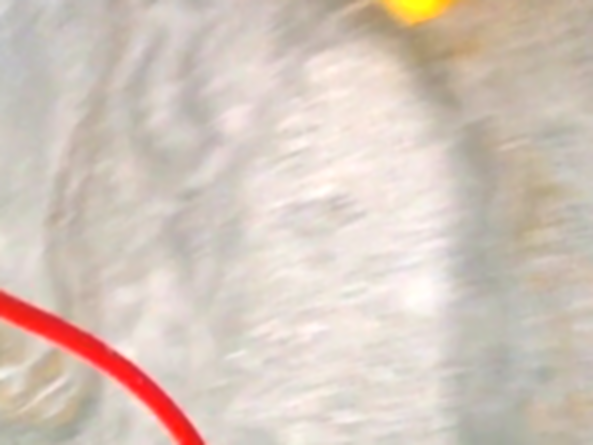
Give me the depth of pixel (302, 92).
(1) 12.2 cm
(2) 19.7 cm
(2) 19.7 cm
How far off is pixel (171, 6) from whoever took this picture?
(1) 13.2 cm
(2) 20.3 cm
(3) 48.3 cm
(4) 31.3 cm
(2) 20.3 cm
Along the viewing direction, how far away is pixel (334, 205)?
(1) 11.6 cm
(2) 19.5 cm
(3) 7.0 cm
(2) 19.5 cm
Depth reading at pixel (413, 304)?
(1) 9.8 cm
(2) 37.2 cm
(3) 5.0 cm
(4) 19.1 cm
(4) 19.1 cm
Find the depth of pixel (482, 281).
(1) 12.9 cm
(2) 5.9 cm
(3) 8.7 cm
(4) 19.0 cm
(4) 19.0 cm
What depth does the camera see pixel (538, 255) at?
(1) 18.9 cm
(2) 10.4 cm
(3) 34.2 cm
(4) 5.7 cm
(1) 18.9 cm
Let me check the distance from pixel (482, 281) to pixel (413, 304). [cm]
1.7 cm
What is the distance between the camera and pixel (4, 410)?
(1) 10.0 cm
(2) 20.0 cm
(2) 20.0 cm
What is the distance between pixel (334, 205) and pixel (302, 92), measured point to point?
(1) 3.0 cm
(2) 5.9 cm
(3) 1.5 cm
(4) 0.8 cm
(1) 3.0 cm
